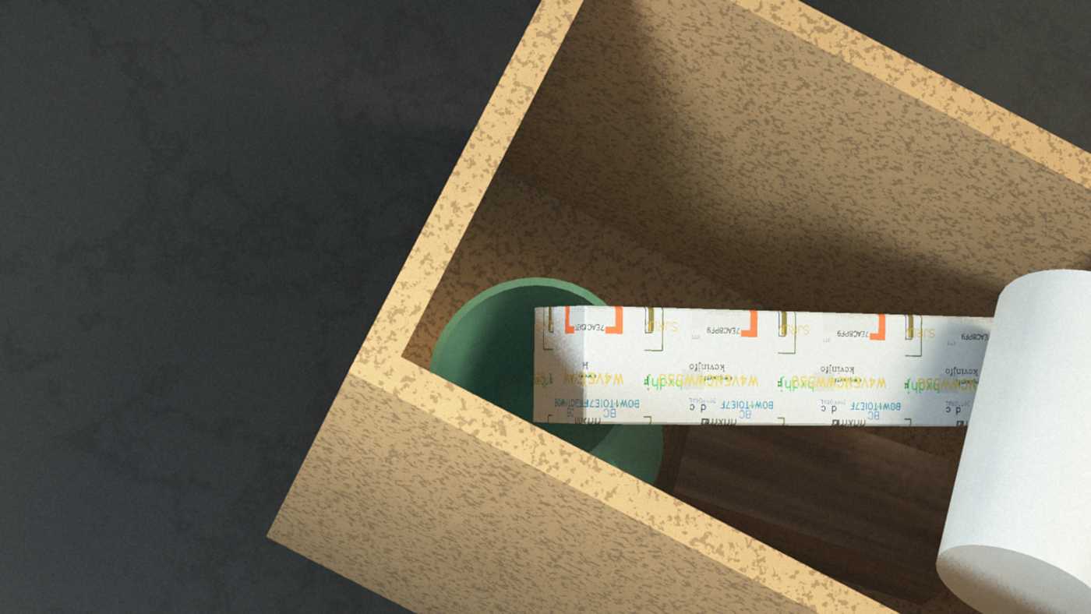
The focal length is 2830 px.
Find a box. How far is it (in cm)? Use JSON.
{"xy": [754, 367], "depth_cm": 100.2}
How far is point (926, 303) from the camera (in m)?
1.129
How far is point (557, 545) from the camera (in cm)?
97.8
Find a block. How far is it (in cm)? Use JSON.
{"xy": [821, 498], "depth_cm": 112.9}
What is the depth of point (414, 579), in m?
1.085
